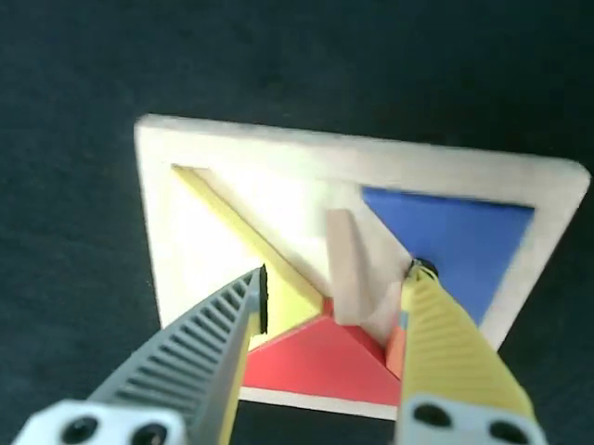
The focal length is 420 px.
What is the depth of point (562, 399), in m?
0.16
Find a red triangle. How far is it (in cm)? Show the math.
Pixel: (325, 359)
Edges: (259, 347), (383, 363)
Apparent size = √((383 − 259)² + (363 − 347)²) = 125 px
Real size ≈ 4.6 cm
Depth = focal length × real size ÷ apparent size = 420 × 4.6 ÷ 125 = 15.5 cm
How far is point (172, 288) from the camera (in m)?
0.15
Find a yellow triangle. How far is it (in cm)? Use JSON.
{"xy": [295, 301], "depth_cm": 14.1}
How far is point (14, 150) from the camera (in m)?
0.13
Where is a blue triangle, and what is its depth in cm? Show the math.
Pixel: (469, 236)
Edges: (364, 198), (507, 267)
Apparent size = √((507 − 364)² + (267 − 198)²) = 159 px
Real size ≈ 4.8 cm
Depth = focal length × real size ÷ apparent size = 420 × 4.8 ÷ 159 = 12.7 cm
